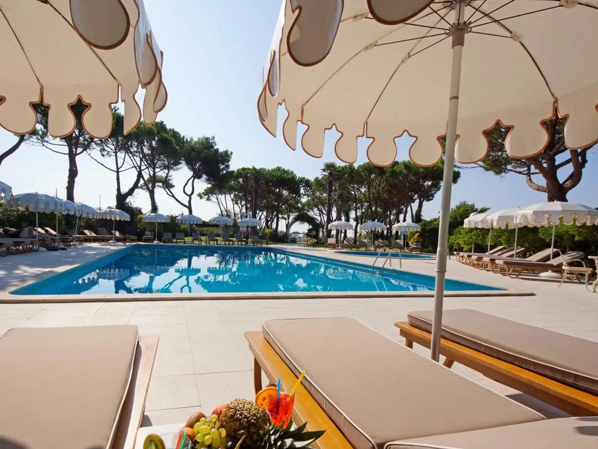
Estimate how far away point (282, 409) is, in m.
1.430
